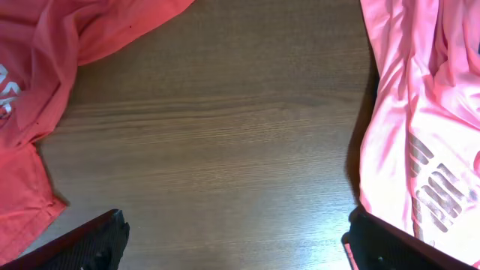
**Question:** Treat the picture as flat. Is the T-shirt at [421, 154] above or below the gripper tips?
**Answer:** Above

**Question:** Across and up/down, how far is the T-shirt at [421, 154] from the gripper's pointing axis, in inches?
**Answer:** Right by 8.8 in; down by 2.9 in

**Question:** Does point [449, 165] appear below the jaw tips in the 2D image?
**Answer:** No

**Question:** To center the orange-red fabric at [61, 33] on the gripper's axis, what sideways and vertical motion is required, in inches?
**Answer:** Left by 9.5 in; up by 2.4 in

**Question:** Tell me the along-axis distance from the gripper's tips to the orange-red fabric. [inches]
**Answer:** Around 11.1 in

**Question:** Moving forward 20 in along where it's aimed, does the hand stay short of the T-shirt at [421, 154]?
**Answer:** No

